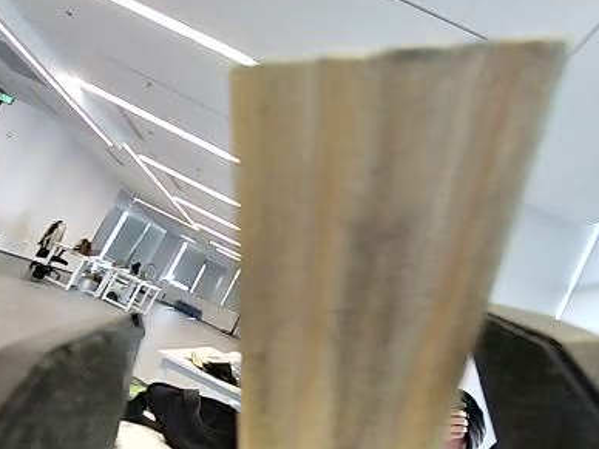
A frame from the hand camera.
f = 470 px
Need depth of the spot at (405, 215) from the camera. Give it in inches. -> 2.5 in.
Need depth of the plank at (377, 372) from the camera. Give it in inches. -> 2.7 in.
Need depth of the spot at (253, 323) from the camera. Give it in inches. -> 2.7 in.
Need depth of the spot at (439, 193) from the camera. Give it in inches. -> 2.5 in.
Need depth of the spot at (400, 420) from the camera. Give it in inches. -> 2.8 in.
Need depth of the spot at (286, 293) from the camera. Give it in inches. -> 2.7 in.
